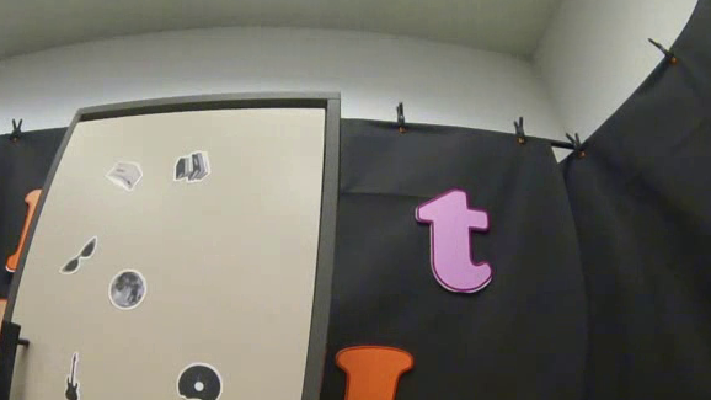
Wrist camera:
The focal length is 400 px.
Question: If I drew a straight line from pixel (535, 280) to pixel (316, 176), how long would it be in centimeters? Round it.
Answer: 78 cm

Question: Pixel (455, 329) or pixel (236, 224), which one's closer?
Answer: pixel (236, 224)

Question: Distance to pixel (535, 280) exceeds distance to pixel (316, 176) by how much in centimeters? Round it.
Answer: 50 cm

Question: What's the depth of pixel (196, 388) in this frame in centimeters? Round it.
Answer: 33 cm

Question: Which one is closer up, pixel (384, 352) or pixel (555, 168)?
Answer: pixel (384, 352)

